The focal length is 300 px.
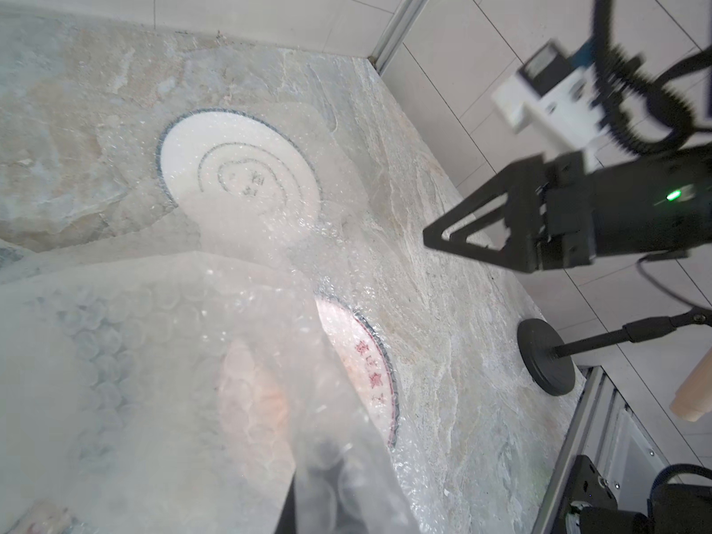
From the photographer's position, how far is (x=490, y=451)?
346 mm

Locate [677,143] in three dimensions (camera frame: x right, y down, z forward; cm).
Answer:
(17.9, -6.5, 18.7)

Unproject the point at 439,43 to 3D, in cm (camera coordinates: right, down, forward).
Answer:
(15.2, -39.0, 57.9)

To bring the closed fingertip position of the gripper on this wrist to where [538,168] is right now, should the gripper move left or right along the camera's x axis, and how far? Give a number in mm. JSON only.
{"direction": "right", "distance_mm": 131}

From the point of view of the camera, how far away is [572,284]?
0.578 m

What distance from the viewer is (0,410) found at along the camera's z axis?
0.493 feet

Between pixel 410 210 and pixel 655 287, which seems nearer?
pixel 410 210

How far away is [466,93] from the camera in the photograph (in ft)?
1.893

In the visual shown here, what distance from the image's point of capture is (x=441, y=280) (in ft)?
1.383

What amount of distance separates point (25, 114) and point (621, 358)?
2.699 feet

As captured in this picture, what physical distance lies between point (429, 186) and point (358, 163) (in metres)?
0.140

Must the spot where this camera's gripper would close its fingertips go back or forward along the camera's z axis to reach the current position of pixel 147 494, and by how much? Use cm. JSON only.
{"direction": "forward", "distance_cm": 7.8}

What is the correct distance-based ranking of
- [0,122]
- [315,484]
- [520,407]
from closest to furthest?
[315,484] → [0,122] → [520,407]

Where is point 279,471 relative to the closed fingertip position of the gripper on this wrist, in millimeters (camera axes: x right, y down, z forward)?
(-50, 94, 126)

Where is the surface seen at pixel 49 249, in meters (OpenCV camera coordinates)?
(-0.222, -0.012, 0.195)

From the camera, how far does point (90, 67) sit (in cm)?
27.0

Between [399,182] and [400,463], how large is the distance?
1.133 ft

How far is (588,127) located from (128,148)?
360mm

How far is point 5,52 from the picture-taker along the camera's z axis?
0.233 metres

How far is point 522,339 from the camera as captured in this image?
0.463 meters

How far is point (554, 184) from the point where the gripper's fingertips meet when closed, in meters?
0.205

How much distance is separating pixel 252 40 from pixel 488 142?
435mm

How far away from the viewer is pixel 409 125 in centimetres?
56.9

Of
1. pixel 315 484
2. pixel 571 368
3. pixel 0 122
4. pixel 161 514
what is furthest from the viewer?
pixel 571 368

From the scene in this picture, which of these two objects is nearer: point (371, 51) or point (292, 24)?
point (292, 24)

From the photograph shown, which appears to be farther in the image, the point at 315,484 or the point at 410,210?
the point at 410,210

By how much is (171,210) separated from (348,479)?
0.263 metres
